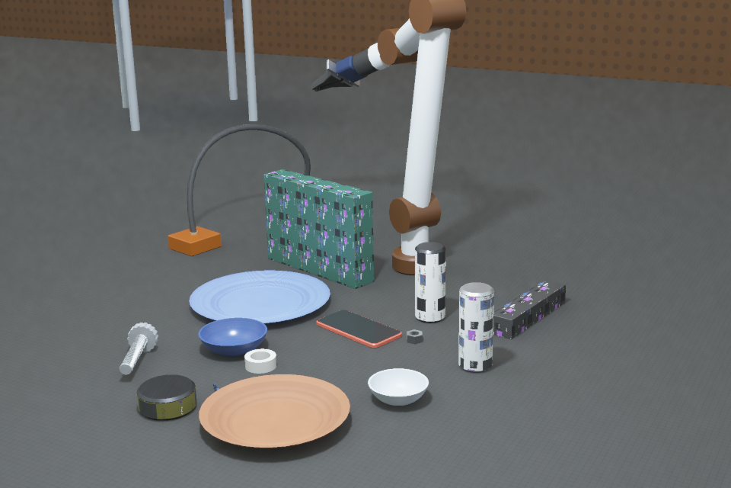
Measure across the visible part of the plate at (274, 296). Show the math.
Real size ≈ 25.4 cm
Endpoints: (190, 296), (328, 296)
Apparent size = 328 − 190 = 138 px
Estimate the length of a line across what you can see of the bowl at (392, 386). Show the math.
Real size ≈ 8.5 cm
Endpoints: (369, 386), (426, 386)
Apparent size = 426 − 369 = 57 px
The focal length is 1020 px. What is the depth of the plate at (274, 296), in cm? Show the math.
Distance = focal length × real size ÷ apparent size = 1020 × 25.4 ÷ 138 = 187.7 cm
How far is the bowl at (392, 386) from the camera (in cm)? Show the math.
Distance = focal length × real size ÷ apparent size = 1020 × 8.5 ÷ 57 = 152.1 cm
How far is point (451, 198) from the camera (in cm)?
247.5
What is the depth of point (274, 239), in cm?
206.6
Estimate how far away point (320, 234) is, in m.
1.963
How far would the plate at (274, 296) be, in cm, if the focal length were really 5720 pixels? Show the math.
Distance = focal length × real size ÷ apparent size = 5720 × 25.4 ÷ 138 = 1052.8 cm
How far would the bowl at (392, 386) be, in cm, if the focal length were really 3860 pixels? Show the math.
Distance = focal length × real size ÷ apparent size = 3860 × 8.5 ÷ 57 = 575.6 cm
